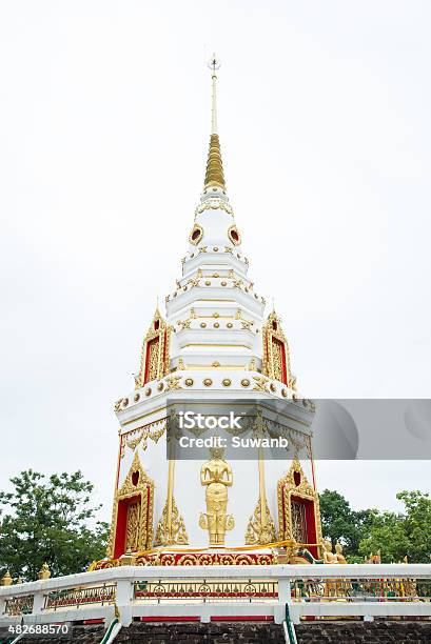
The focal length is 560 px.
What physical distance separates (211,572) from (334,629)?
95.3 inches

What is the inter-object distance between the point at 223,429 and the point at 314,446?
161 inches

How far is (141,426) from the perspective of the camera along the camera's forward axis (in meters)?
18.7

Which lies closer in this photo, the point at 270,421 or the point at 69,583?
the point at 69,583

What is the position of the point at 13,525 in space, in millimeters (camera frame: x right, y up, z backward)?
(-10297, -10377, -28656)

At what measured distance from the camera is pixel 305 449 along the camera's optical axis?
19047 mm

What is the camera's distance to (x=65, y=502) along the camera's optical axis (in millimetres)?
31234

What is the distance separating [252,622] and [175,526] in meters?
5.88

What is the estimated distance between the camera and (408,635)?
10078 millimetres

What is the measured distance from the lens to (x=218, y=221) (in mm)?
24922

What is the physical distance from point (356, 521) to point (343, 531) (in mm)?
2441

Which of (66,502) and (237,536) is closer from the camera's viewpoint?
(237,536)

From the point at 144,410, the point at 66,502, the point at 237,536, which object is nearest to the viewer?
the point at 237,536

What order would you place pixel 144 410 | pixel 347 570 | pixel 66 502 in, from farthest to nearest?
pixel 66 502 > pixel 144 410 > pixel 347 570

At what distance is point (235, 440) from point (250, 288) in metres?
7.94

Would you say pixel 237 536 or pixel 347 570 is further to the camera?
pixel 237 536

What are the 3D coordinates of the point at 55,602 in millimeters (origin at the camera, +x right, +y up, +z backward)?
(-3522, -6176, -12383)

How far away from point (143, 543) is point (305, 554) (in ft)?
15.1

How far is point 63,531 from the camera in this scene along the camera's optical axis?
29453 millimetres

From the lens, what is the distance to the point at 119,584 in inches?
421

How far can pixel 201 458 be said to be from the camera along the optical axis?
17.0 m

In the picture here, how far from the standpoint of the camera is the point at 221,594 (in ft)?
36.7

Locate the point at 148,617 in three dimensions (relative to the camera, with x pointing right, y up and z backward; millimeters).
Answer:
(-1249, -5475, -10430)
